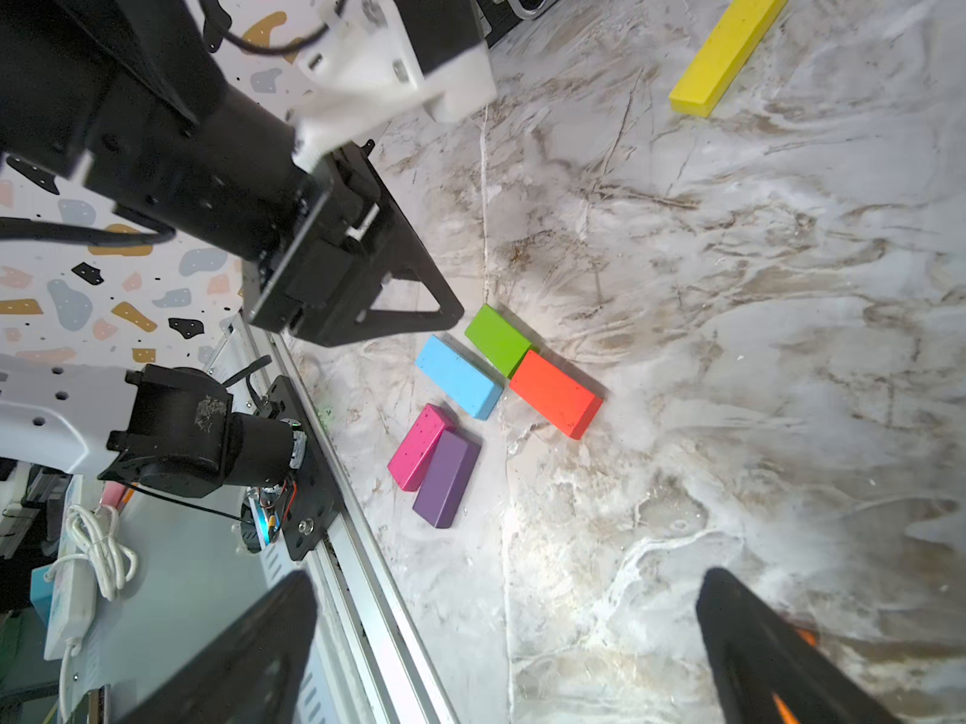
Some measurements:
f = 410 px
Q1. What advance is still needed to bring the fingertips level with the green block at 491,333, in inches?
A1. It's 8.8 in.

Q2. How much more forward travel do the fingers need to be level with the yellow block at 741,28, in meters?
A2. Still 0.270 m.

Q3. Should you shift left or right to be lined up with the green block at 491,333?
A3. Left for the green block at 491,333.

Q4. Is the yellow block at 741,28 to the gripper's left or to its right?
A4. For the yellow block at 741,28, it's right.

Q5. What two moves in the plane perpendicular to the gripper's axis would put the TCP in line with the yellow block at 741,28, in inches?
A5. Move the gripper 5.9 in right and 5.9 in up.

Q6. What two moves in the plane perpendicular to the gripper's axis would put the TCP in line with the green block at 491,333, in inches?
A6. The in-plane displacement from the gripper axis to the green block at 491,333 amounts to 0.6 in left and 1.3 in down.

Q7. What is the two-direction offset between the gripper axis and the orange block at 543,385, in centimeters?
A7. To line the gripper up with the orange block at 543,385 in its own frame, it should move 2.1 cm right and 4.8 cm down.

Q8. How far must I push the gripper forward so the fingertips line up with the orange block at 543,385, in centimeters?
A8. Looks like 17.3 cm.

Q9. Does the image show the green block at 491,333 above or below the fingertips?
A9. In the image, the green block at 491,333 is above the fingertips.

